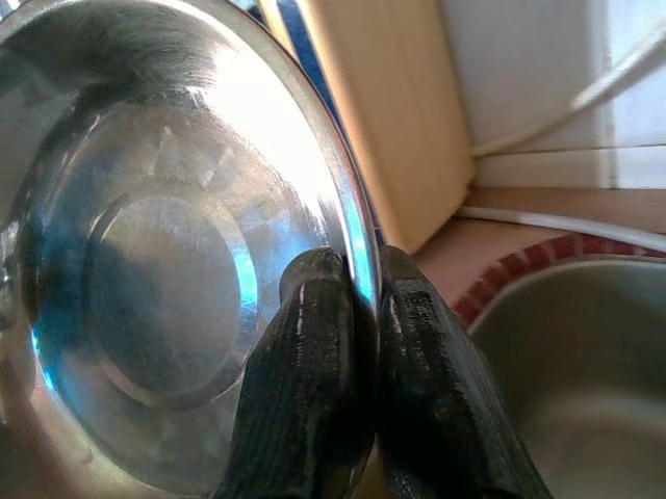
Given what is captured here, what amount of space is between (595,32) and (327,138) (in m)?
0.323

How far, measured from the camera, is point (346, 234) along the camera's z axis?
0.258 feet

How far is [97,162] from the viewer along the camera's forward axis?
142 mm

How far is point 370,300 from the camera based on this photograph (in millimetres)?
75

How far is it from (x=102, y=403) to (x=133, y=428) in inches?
0.62

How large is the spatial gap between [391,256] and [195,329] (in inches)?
3.04

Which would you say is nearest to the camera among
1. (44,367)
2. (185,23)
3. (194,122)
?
(185,23)

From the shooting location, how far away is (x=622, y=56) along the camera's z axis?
0.966ft

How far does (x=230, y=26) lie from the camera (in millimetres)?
86

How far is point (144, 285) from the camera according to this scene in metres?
0.139

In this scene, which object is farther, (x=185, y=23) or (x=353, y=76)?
(x=353, y=76)

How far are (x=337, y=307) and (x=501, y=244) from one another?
302 millimetres

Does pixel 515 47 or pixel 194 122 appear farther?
pixel 515 47

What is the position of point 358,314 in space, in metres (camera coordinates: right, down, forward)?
(0.005, 0.013, 0.076)

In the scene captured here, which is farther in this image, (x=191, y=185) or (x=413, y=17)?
(x=413, y=17)

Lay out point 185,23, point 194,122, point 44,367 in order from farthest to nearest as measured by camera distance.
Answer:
point 44,367
point 194,122
point 185,23

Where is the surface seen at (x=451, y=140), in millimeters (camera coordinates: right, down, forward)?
(105, -88, 358)

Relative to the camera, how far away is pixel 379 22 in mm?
285

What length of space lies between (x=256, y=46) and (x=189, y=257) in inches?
2.80

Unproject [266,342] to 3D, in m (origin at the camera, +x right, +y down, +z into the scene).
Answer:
(-0.010, 0.016, 0.065)

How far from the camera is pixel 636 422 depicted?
31.2cm

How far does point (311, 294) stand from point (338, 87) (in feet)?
0.761

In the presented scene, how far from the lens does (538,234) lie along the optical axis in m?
0.329
